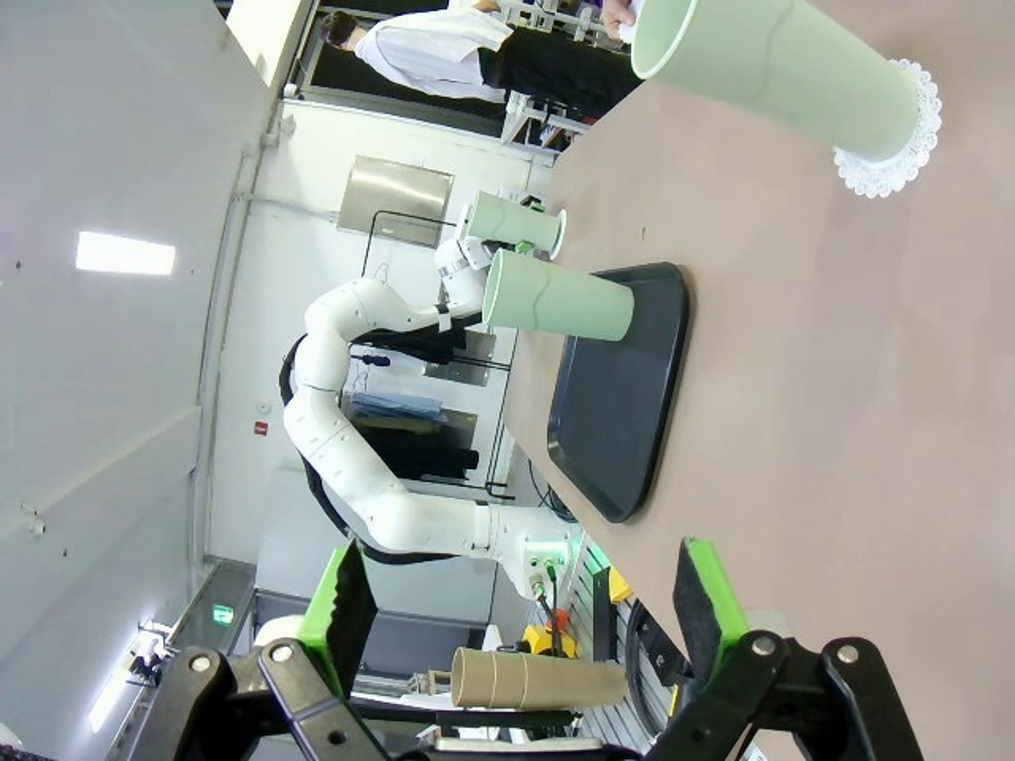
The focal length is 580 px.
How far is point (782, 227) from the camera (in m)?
0.380
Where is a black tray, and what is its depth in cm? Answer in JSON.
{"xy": [614, 392], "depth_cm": 64.1}
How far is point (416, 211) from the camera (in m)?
4.229
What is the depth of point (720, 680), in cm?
8.1
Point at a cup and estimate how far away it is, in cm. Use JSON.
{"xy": [533, 294], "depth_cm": 59.6}
